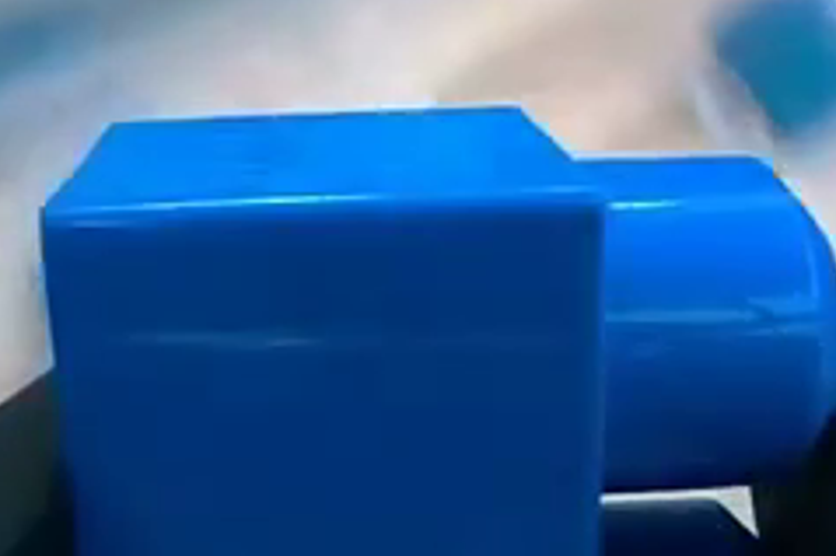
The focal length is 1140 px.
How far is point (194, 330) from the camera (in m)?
0.074
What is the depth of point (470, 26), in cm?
44.4
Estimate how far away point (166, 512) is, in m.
0.077
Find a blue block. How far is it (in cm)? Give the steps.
Pixel: (320, 274)
Edges: (68, 465), (596, 465)
Apparent size = 596 - 68 = 528 px
Actual size ~ 3.6 cm
Depth = focal length * actual size / apparent size = 1140 * 3.6 / 528 = 7.8 cm
